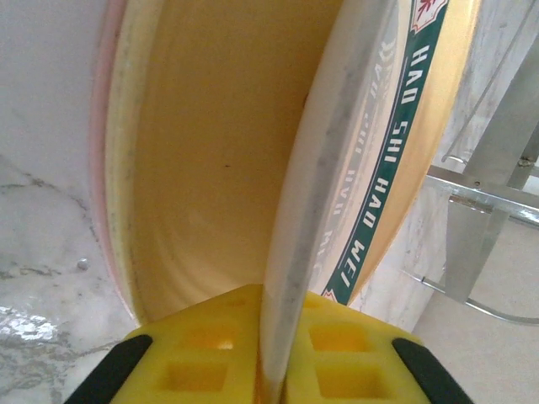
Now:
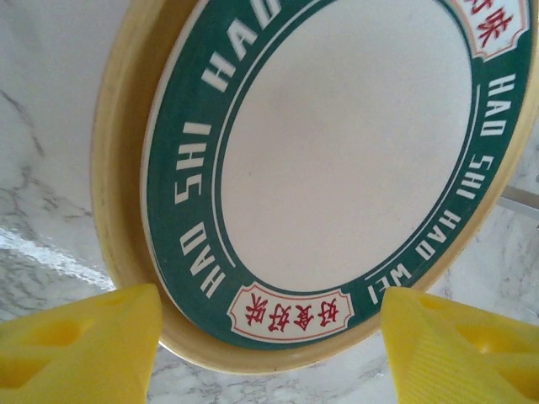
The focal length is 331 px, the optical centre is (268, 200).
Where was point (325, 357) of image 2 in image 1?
hidden
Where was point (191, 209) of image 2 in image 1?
moved
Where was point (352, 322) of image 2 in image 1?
hidden
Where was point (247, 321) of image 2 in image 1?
hidden
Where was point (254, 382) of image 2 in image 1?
hidden
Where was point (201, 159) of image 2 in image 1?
moved
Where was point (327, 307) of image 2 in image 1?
hidden
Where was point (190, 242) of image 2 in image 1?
moved
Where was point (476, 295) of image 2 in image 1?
[389, 267]
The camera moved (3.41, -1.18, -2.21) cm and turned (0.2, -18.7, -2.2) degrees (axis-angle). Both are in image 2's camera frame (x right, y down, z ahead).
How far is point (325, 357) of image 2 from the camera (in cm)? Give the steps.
In image 1: hidden, so can't triangulate
Depth: about 16.6 cm
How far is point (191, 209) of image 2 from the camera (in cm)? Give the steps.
In image 1: it moved, so can't triangulate
Depth: about 10.4 cm
